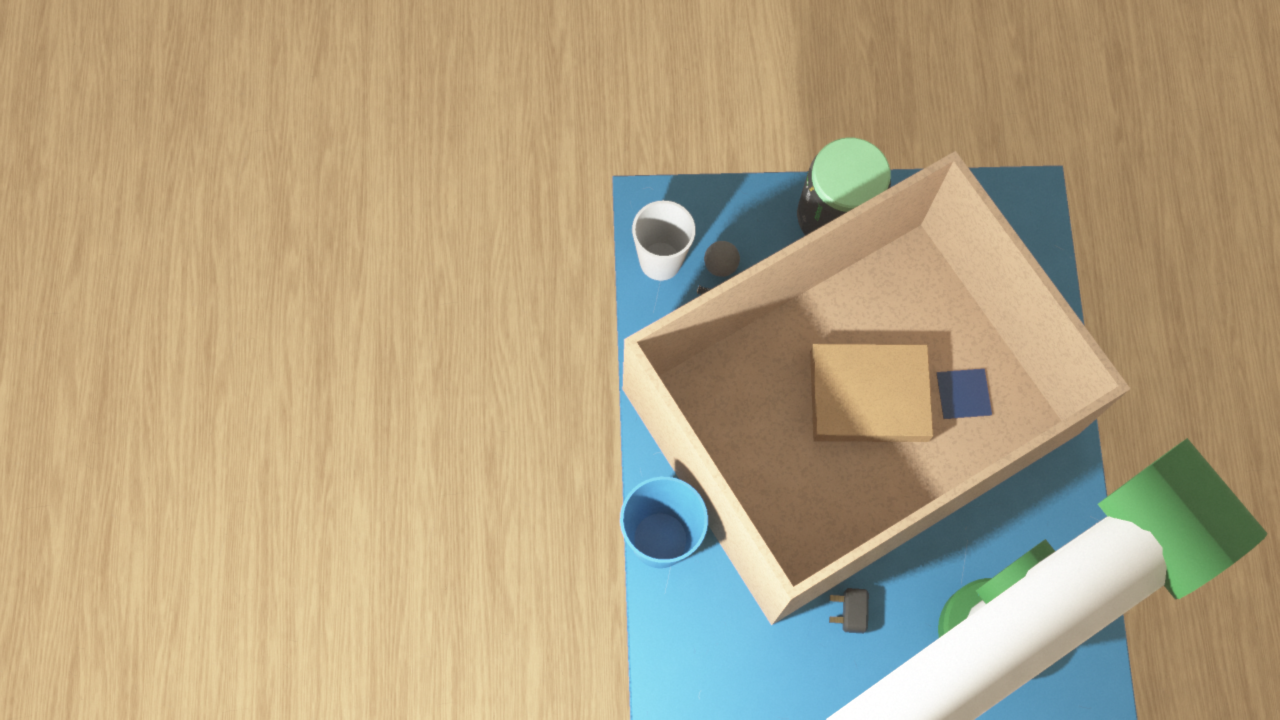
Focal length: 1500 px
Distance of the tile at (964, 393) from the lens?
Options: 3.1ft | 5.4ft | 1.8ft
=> 5.4ft
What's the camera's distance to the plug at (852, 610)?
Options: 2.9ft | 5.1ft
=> 5.1ft
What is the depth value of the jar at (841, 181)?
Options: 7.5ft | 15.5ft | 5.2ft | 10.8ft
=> 5.2ft
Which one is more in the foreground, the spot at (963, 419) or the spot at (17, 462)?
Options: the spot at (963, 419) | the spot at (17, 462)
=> the spot at (963, 419)
